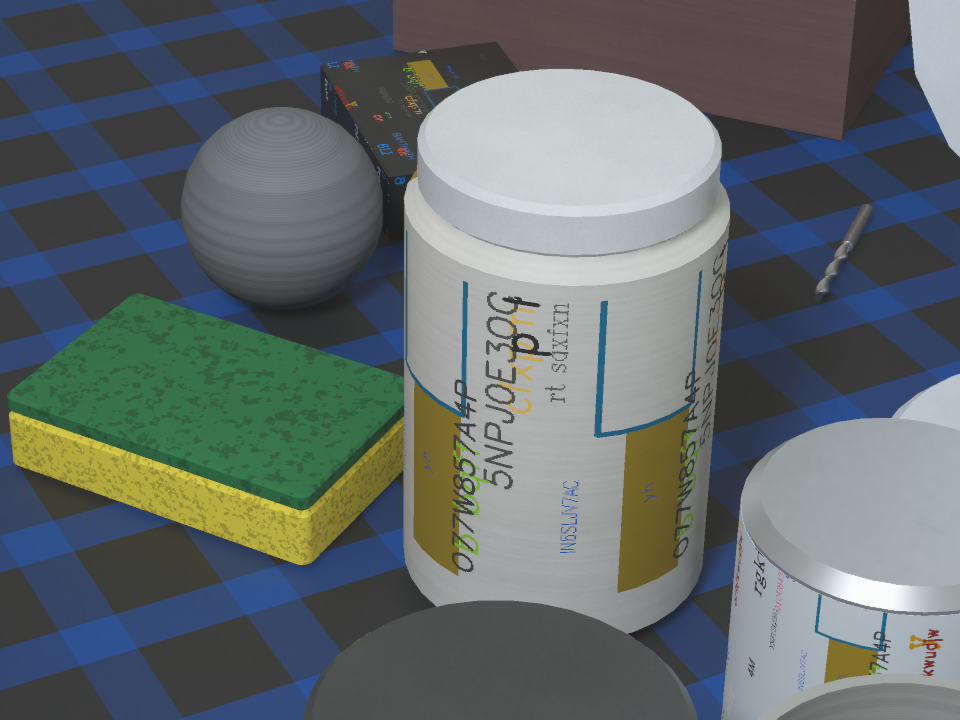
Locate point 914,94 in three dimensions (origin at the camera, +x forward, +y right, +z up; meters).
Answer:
(1.016, 0.168, 0.103)

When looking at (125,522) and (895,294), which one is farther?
(895,294)

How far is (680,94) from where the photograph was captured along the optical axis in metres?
0.999

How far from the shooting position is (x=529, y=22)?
1.009 meters

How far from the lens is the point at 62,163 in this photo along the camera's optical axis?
95.9 cm

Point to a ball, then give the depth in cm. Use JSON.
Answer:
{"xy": [282, 208], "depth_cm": 83.3}

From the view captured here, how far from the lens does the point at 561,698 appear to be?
20.55 inches

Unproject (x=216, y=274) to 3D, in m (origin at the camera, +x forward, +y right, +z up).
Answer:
(0.852, -0.086, 0.028)

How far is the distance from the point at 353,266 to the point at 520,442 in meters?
0.182

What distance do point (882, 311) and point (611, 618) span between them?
20.9cm

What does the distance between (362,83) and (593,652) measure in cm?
45.8

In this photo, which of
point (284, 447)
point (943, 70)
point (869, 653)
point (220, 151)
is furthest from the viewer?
point (220, 151)

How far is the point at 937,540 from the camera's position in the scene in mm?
591

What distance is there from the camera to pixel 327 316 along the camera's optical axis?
87.3 centimetres

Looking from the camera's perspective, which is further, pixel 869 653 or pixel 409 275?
pixel 409 275

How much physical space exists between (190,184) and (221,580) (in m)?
0.157

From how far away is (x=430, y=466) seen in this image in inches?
28.04

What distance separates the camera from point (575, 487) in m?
0.693
